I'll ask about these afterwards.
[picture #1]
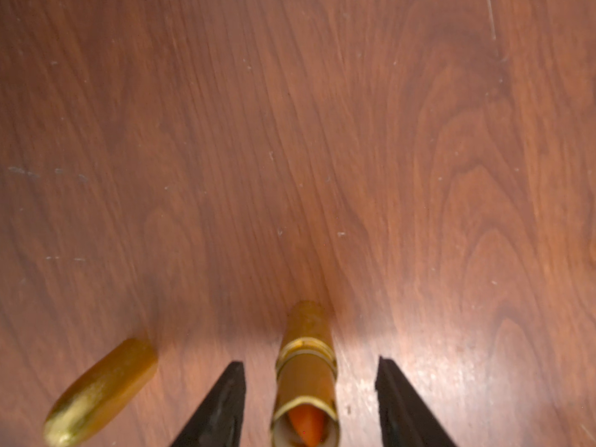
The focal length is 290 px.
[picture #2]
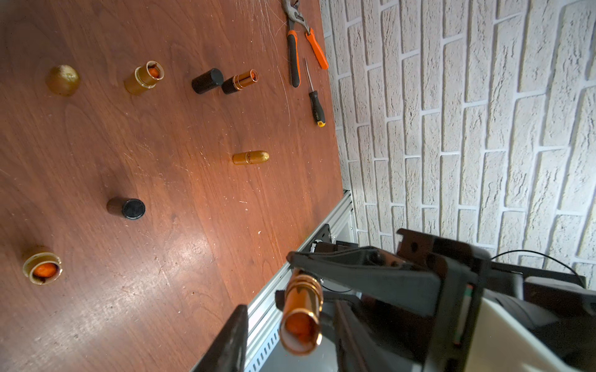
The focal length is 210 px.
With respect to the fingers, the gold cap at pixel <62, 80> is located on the left.
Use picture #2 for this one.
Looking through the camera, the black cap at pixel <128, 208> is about 20.3 centimeters away.
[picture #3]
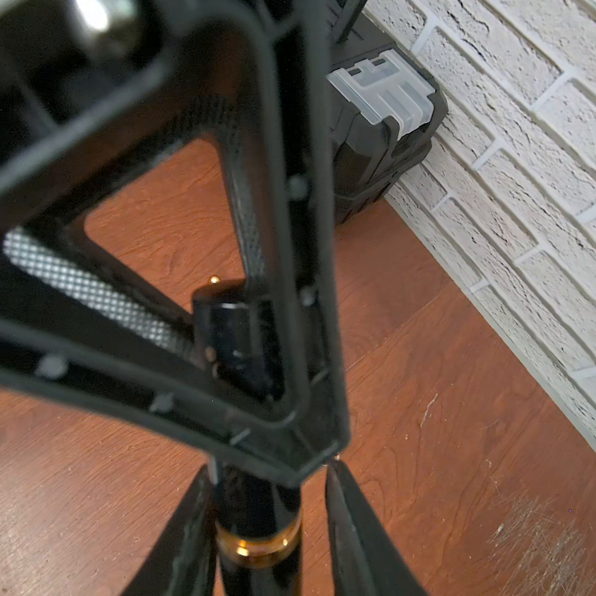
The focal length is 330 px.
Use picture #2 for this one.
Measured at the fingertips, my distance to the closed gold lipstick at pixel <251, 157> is 27.0 centimeters.
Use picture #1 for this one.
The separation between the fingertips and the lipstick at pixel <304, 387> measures 2.5 centimeters.
